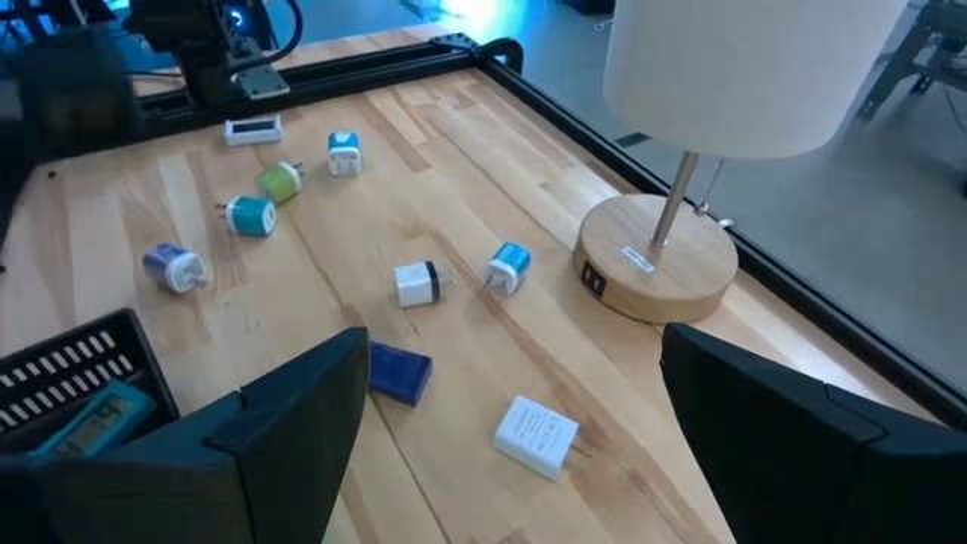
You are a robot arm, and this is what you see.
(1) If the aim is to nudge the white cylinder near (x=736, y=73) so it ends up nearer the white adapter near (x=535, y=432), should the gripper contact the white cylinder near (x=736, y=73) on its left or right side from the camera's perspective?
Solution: right
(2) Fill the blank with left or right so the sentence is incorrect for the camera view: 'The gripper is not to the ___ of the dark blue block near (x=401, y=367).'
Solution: right
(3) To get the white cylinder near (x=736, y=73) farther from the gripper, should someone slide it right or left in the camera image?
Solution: right
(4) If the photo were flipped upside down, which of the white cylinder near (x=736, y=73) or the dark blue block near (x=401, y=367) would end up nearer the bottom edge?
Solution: the white cylinder
